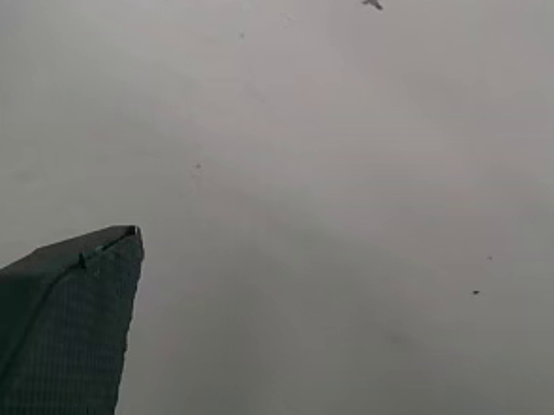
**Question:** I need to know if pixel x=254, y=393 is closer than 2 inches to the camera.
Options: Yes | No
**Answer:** No

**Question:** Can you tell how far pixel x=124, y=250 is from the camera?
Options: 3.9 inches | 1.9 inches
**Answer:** 3.9 inches

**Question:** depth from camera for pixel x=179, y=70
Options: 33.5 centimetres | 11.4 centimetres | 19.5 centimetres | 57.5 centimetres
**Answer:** 19.5 centimetres

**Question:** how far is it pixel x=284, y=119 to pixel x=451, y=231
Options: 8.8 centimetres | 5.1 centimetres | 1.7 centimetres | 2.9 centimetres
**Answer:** 5.1 centimetres

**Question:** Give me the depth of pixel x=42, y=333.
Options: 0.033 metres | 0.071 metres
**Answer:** 0.071 metres

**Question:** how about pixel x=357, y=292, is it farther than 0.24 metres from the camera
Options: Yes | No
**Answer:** No

